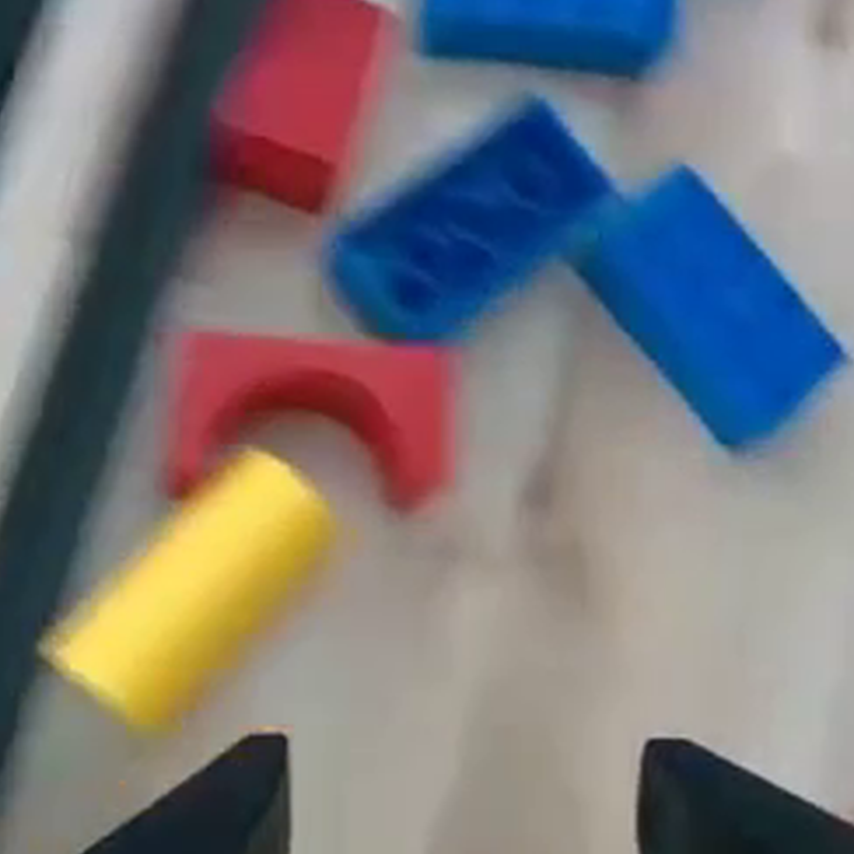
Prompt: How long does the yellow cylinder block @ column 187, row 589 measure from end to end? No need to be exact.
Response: 62 millimeters

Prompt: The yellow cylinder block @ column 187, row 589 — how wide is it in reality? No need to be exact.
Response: 30 millimeters

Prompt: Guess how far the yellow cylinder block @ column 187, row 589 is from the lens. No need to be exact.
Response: 229 millimeters

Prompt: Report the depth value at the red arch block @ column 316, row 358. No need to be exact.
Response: 240 millimeters

